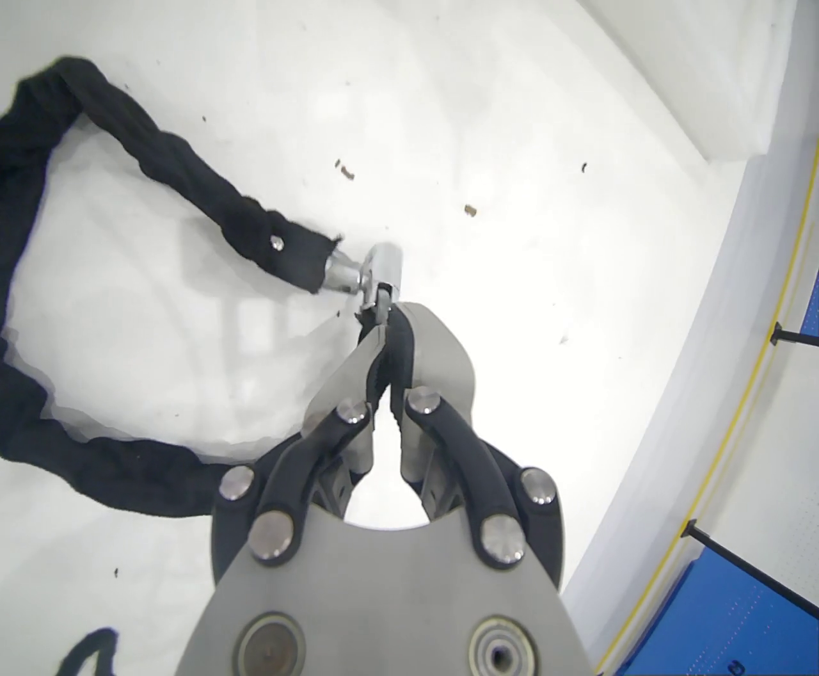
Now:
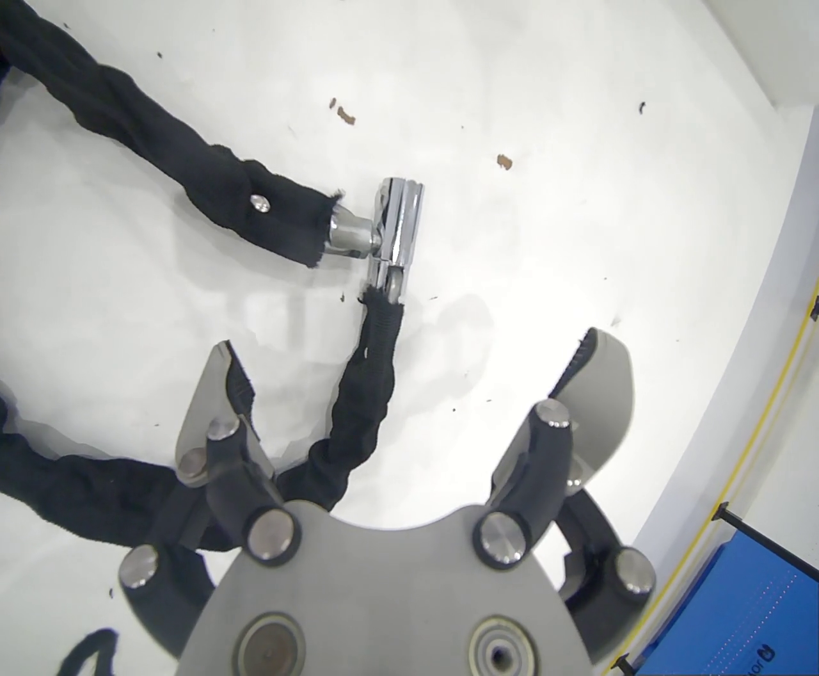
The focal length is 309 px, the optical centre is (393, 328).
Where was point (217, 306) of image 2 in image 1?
[236, 317]
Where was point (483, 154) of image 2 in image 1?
[453, 204]
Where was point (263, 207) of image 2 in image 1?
[279, 246]
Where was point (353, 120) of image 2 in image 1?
[353, 176]
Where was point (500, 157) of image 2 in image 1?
[467, 207]
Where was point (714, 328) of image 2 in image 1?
[654, 349]
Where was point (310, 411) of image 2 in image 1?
[304, 406]
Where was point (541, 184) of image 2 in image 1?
[500, 228]
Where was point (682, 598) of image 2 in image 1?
[653, 616]
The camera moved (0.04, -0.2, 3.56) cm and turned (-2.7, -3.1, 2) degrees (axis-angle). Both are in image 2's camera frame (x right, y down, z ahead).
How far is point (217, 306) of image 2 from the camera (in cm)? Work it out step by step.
Same point in image 1: (236, 317)
Lens distortion: small
Without the rotation = (236, 317) rotated by (2.7, 3.1, -2) degrees = (256, 308)
Disparity in x = 256 − 217 = 39 px
Pixels from centre = 256 − 393 = -137 px
Depth = (focal length × move right − pixels from centre × move ahead) / disparity = (309 × 0.04 − (-137) × 3.56) / 39 = (12.36 − (-487.72)) / 39 = 500.08 / 39 = 12.8 cm
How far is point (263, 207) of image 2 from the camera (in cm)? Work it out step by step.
Same point in image 1: (279, 246)
Lens distortion: small
Without the rotation = (279, 246) rotated by (2.7, 3.1, -2) degrees = (293, 236)
Disparity in x = 293 − 263 = 30 px
Pixels from centre = 293 − 393 = -100 px
Depth = (focal length × move right − pixels from centre × move ahead) / disparity = (309 × 0.04 − (-100) × 3.56) / 30 = (12.36 − (-356)) / 30 = 368.36 / 30 = 12.3 cm
